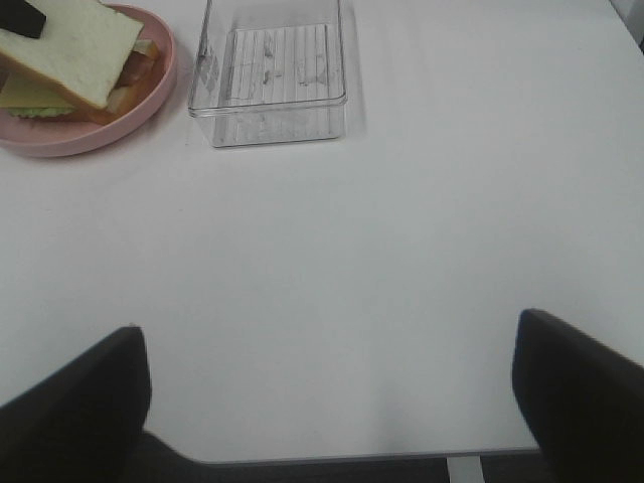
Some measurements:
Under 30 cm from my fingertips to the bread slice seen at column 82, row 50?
Nope.
